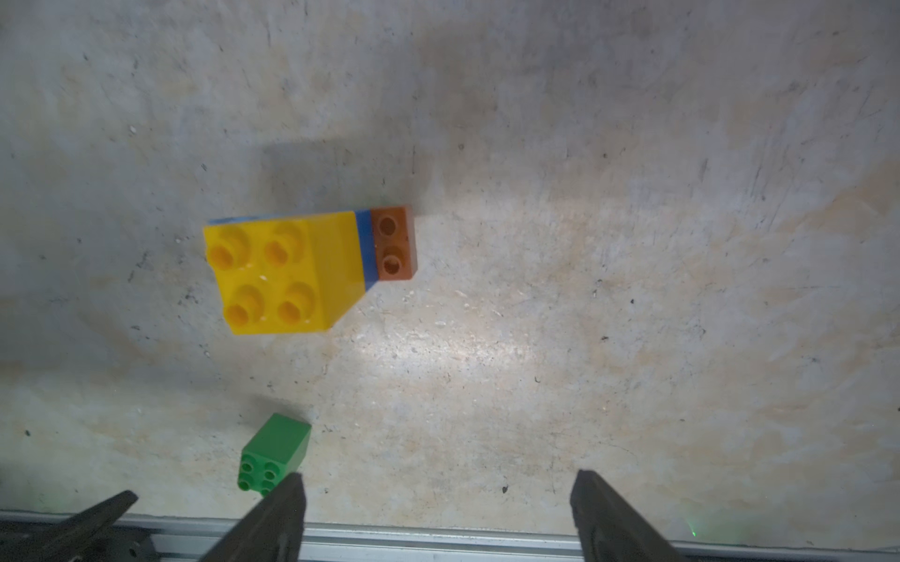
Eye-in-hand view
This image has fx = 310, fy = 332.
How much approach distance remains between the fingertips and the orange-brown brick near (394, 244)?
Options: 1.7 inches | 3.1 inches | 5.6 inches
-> 3.1 inches
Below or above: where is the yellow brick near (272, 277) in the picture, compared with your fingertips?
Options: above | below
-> above
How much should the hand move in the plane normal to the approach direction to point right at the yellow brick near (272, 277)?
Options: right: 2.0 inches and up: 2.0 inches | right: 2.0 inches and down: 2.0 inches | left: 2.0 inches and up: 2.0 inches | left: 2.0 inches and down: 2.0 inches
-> left: 2.0 inches and up: 2.0 inches
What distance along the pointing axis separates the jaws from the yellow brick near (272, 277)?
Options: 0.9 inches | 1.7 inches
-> 0.9 inches
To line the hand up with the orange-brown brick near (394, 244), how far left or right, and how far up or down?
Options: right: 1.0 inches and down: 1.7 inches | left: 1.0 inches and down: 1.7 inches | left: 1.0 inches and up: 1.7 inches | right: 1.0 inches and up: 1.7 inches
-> left: 1.0 inches and up: 1.7 inches
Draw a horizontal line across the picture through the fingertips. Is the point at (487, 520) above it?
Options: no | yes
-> no
